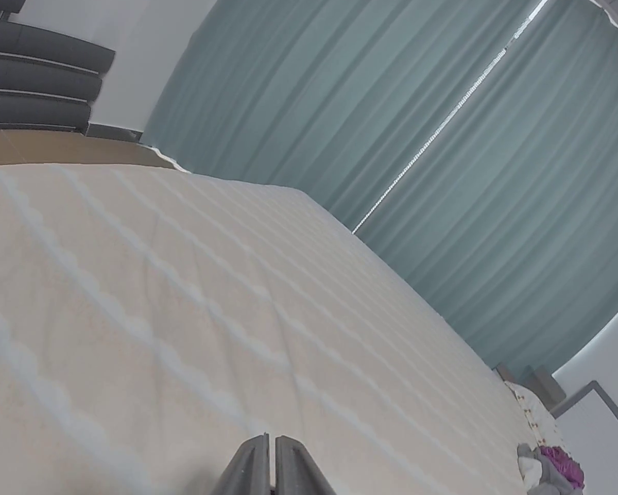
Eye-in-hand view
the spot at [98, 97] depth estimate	132.2 centimetres.
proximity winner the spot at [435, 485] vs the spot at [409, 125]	The spot at [435, 485].
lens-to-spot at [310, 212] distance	97.1 centimetres.
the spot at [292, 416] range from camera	18.1 centimetres.
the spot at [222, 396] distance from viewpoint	15.9 centimetres.
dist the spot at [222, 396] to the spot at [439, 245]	151.7 centimetres.
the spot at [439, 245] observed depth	145.0 centimetres.
